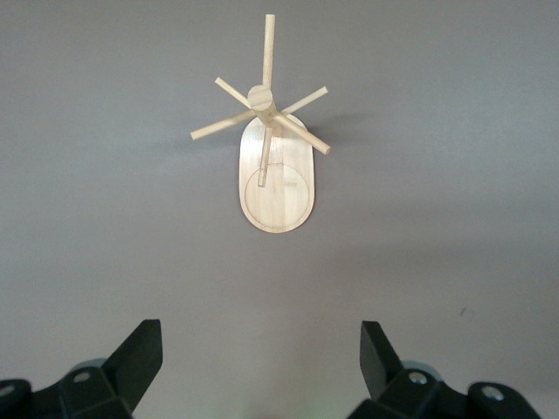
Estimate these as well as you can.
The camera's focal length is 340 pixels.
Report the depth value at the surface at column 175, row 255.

25.8 in, roughly.

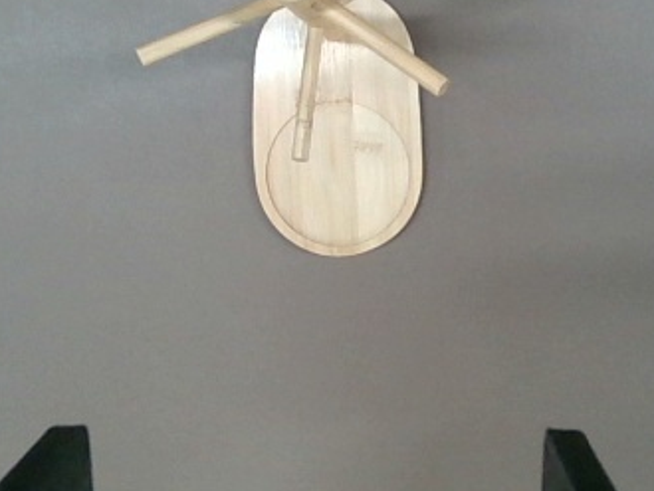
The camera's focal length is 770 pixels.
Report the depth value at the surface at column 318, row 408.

26.8 in, roughly.

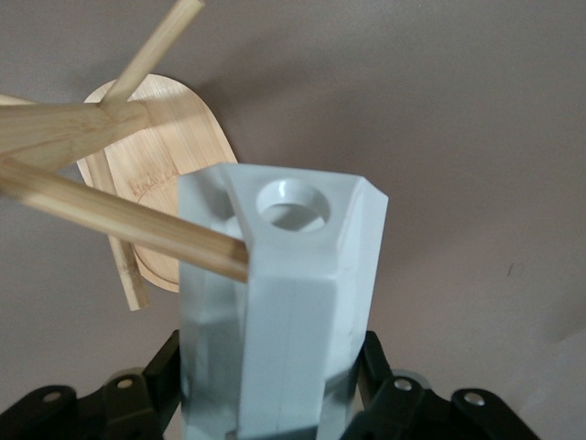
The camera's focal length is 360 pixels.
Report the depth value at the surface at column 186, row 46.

12.3 in, roughly.

